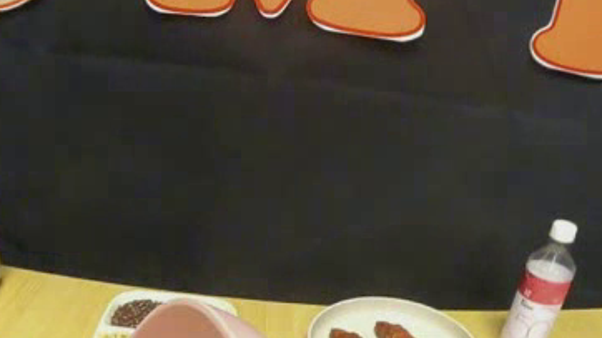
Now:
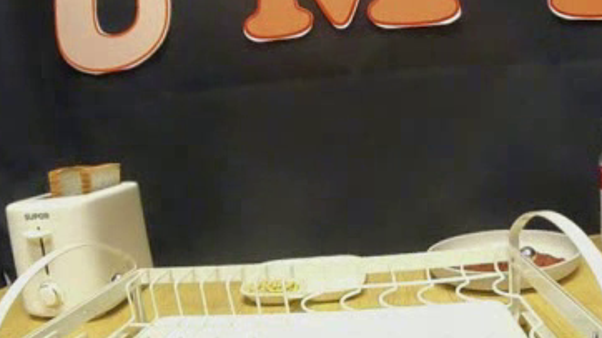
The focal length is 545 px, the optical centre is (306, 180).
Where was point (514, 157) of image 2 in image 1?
[426, 210]
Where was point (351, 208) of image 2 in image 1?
[226, 231]
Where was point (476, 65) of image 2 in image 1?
[417, 96]
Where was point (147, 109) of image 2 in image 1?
[15, 62]
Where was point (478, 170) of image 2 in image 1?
[380, 216]
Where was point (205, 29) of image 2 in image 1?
out of view
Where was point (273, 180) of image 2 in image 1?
[143, 183]
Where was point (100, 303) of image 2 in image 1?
out of view
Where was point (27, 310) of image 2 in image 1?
out of view
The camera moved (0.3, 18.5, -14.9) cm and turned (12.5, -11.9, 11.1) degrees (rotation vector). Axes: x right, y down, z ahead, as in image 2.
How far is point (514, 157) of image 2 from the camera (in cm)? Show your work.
Match in image 1: (426, 210)
Lens distortion: too large to triangulate
Depth ~ 78.2 cm
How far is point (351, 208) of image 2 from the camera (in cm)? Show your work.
Match in image 1: (226, 231)
Lens distortion: too large to triangulate
Depth ~ 83.6 cm
